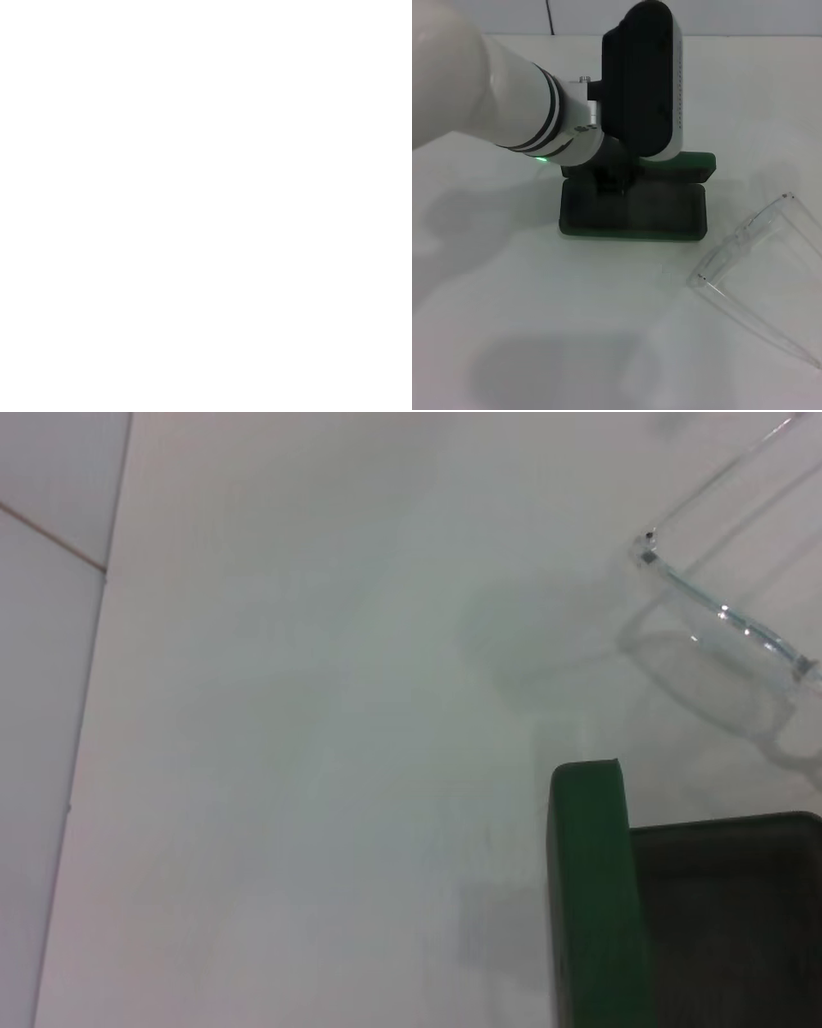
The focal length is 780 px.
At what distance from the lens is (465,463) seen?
0.360 meters

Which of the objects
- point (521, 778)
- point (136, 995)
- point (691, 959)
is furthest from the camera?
point (136, 995)

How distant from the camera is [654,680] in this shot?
0.286m

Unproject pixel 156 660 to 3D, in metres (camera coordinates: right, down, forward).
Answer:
(-0.130, -0.033, 0.414)

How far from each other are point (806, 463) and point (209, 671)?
0.274m

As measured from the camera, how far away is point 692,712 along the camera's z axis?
0.905ft

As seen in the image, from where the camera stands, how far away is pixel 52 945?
0.382 meters

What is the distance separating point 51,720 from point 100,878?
0.288 ft

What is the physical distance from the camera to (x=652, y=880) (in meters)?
0.264

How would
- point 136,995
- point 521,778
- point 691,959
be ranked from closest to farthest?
point 691,959 → point 521,778 → point 136,995

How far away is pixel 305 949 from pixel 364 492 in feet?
0.710

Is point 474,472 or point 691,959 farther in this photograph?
point 474,472

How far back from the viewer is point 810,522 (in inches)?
10.94

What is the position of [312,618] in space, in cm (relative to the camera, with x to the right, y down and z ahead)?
(-4.3, -5.1, 37.4)

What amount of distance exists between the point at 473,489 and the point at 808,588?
0.148 meters

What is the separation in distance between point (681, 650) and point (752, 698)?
3.0 centimetres

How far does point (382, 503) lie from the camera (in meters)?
0.376

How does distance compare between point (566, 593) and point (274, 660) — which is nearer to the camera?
point (566, 593)

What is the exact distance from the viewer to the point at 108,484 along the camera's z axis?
0.467 metres

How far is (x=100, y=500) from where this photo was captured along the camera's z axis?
460 mm

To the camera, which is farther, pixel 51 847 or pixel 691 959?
pixel 51 847

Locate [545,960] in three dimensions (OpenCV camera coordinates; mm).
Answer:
(49, 82, 273)

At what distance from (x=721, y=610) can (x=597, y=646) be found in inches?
1.76
